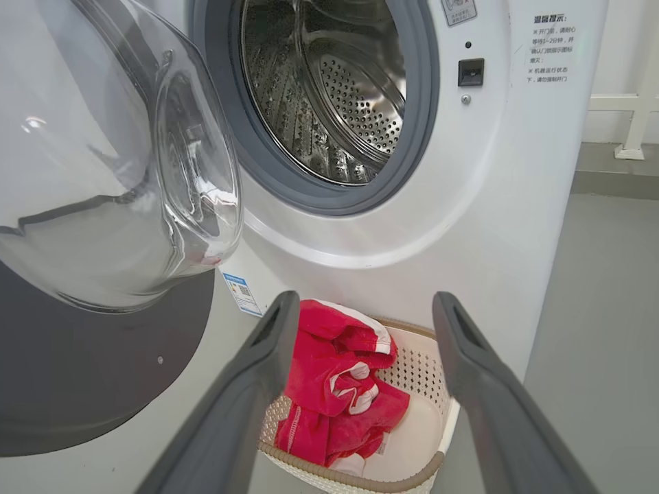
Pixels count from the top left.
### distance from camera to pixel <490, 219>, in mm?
334 millimetres, roughly.

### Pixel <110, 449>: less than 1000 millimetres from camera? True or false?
true

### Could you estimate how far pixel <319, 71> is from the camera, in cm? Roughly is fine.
Close to 67 centimetres.

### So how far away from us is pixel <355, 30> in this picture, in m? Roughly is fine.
Close to 0.63 metres.

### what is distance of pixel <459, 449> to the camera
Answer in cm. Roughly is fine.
Estimated at 44 centimetres.

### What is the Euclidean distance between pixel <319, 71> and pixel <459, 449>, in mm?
Around 691 millimetres.

